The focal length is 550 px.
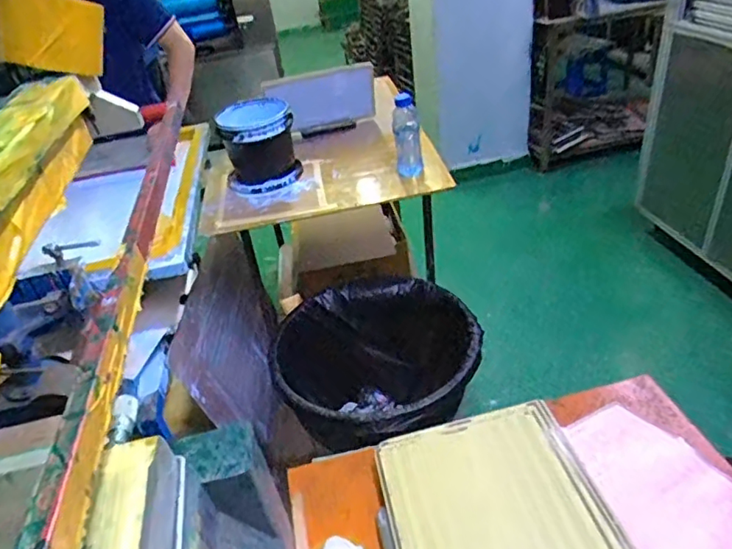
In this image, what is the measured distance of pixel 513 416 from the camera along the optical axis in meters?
0.970

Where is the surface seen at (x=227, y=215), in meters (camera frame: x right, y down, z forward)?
(-0.371, -0.156, 1.459)

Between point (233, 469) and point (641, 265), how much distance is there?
1.798m

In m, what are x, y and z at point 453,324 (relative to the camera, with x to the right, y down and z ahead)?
(0.250, 0.143, 1.565)

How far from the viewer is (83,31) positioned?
452mm

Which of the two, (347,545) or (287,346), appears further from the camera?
(287,346)

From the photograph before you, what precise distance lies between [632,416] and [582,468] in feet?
0.506

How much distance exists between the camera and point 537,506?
847 mm

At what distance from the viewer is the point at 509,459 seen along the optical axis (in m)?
0.916

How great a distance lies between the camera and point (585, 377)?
6.845ft

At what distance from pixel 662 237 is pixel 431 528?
1.776 m

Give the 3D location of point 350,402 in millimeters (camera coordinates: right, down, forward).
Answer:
(-45, 382, 1623)

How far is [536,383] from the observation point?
6.759 feet

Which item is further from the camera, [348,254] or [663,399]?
[348,254]

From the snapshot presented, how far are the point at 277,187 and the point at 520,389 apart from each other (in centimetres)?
117.3

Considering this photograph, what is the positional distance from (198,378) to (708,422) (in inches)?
67.78

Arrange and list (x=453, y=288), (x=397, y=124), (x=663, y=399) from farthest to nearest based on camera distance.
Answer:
(x=453, y=288), (x=397, y=124), (x=663, y=399)

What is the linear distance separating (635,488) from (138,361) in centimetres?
105.1

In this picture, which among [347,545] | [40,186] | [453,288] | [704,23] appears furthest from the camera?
[453,288]

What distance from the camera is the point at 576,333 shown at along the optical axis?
2.091 meters

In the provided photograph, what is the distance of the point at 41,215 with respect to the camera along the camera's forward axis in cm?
34.8

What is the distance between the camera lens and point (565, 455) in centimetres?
92.0

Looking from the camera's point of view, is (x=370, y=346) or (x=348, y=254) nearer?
(x=370, y=346)
